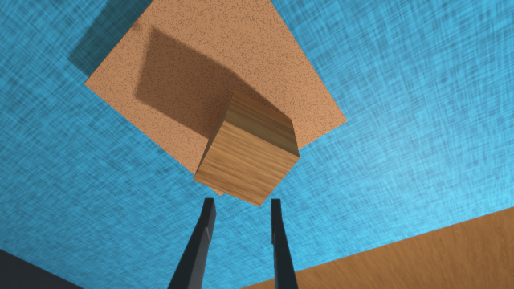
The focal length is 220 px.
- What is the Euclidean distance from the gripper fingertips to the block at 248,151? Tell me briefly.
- The block at 248,151 sits 45 mm from the gripper's fingertips.
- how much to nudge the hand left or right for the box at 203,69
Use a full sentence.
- The side offset from the fingertips to the box at 203,69 works out to 40 mm to the left.
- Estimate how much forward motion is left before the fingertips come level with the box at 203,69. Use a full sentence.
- Measured along the approach axis, the fingertips are short of the box at 203,69 by 108 mm.
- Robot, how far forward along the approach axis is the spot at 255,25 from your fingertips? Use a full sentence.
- For the fingertips to be even with the spot at 255,25, the arm must advance 108 mm.
